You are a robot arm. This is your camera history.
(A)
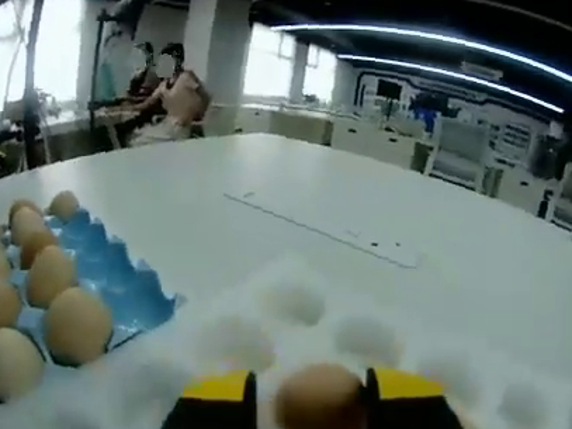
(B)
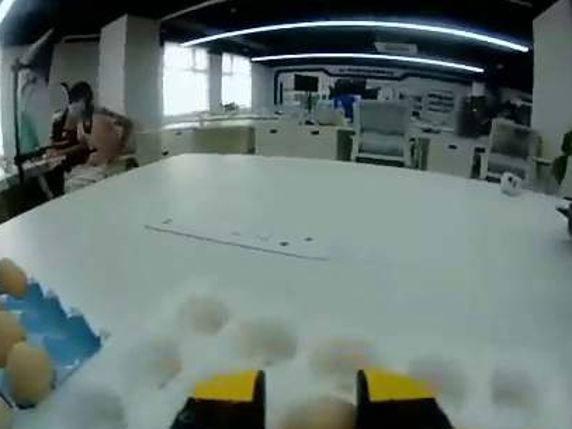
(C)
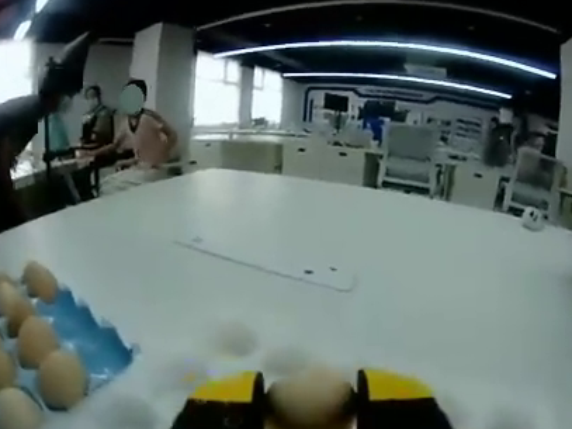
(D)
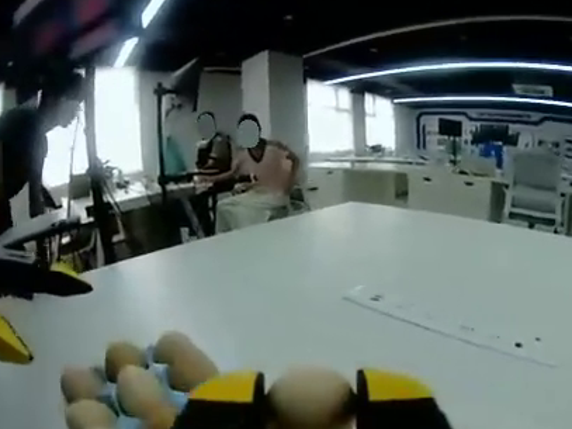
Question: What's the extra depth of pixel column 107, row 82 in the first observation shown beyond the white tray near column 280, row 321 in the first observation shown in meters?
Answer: Estimated 1.27 m.

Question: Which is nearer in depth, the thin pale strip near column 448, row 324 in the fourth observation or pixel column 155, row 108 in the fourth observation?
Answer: The thin pale strip near column 448, row 324 in the fourth observation is in front.

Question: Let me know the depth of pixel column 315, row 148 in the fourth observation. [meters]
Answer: Maybe 5.51 m.

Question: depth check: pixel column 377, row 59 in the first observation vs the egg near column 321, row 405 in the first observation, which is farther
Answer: I think pixel column 377, row 59 in the first observation.

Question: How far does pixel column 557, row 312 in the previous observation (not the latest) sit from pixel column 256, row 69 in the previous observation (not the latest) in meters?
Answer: Close to 6.55 m.

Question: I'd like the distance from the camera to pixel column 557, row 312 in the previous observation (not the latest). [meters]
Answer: 0.25 m, roughly.

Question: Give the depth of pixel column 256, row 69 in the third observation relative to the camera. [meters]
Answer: Around 5.83 m.

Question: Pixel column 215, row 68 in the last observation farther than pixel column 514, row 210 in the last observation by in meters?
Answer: 2.88 m, approximately.

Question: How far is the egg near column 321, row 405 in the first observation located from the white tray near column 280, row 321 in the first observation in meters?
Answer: I get 0.07 m.

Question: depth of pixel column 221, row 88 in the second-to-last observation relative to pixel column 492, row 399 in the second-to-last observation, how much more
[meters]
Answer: by 5.37 m

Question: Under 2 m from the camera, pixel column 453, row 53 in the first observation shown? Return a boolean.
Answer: False

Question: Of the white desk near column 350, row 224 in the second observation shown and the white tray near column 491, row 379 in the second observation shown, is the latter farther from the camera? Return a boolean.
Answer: False

